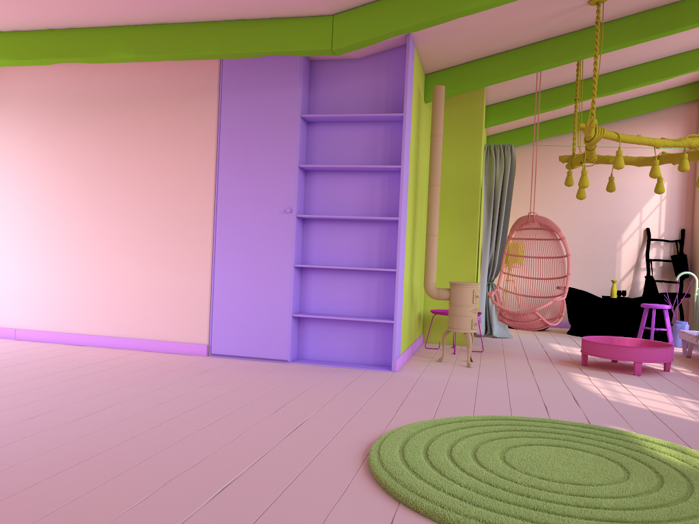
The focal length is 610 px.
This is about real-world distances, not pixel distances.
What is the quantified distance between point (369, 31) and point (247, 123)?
1625 mm

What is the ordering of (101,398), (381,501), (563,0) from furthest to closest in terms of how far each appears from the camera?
(563,0) → (101,398) → (381,501)

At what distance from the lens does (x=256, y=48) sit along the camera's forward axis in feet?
16.2

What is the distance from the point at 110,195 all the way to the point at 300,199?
1.99m

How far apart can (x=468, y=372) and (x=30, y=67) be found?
5.49m

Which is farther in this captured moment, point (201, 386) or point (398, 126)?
point (398, 126)

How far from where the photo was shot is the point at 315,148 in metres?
5.90

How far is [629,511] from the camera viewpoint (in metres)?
2.45

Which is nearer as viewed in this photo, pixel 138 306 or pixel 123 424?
pixel 123 424

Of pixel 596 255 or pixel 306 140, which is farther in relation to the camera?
pixel 596 255

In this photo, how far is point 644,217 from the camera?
10032mm

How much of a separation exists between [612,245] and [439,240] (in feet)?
13.7

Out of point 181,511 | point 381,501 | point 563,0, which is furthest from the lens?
point 563,0

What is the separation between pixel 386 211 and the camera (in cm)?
574

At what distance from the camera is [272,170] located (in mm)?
5734

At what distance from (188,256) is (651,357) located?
4626 mm

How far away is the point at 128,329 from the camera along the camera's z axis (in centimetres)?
612

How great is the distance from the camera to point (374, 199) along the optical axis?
5.77 m

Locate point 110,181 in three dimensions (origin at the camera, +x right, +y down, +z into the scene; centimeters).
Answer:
(-243, -89, 616)

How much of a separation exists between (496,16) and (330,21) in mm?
1680

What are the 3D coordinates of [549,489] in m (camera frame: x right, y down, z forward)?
(0.87, 0.96, 2.62)

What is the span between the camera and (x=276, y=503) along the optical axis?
8.09ft

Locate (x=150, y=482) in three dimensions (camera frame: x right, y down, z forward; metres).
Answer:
(-0.86, 0.93, 2.62)
